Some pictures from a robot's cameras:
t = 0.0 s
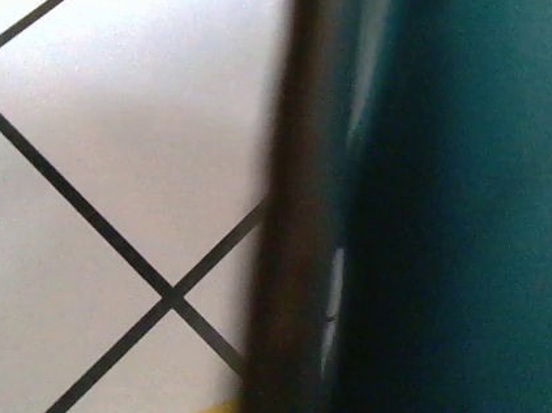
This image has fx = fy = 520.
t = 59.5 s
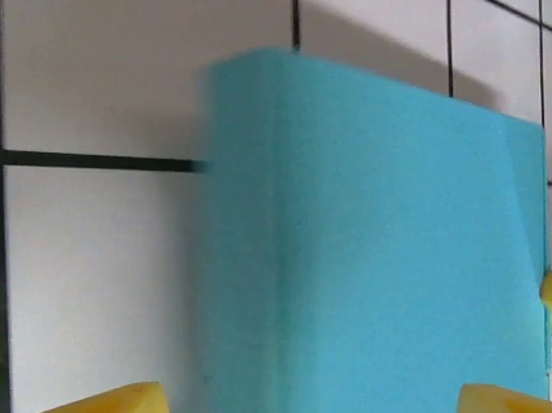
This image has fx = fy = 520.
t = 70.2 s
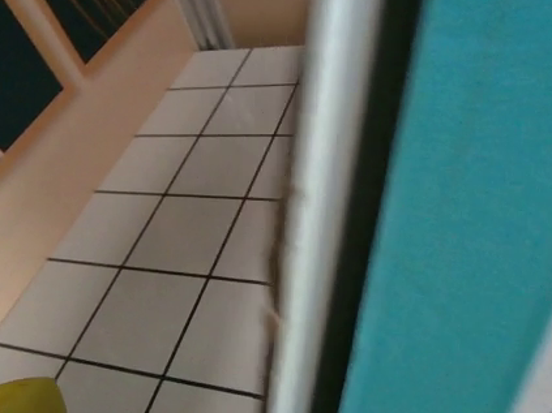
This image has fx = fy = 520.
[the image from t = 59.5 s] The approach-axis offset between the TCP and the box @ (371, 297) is 6.4 cm.
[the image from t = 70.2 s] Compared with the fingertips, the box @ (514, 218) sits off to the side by 2.3 cm right.
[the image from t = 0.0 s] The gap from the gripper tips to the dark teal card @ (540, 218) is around 9.3 cm.
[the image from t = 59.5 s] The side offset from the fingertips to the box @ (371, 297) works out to 1.9 cm right.
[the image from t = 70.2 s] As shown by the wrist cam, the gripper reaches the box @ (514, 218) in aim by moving up.
